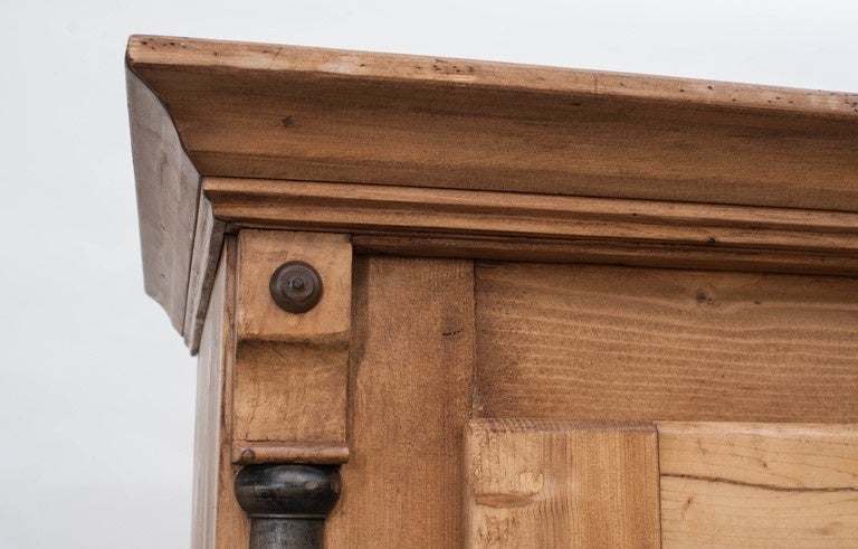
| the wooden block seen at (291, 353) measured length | 12.5 centimeters |
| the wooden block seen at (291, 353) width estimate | 6.2 centimeters |
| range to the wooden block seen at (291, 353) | 101.2 centimeters |
